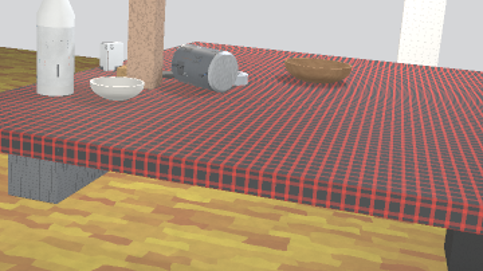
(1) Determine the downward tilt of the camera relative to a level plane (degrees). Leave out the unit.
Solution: 16
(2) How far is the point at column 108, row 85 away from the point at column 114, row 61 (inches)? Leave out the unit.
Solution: 8.8
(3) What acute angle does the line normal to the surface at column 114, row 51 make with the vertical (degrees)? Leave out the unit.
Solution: 89
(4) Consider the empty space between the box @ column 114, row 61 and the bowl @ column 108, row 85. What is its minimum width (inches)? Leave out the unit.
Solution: 7.9
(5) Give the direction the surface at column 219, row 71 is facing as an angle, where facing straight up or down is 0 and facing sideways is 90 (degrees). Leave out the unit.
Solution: 89
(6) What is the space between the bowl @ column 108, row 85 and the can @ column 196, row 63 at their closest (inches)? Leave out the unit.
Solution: 4.3
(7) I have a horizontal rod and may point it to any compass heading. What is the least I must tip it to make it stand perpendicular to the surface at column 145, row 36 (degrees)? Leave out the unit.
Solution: 0
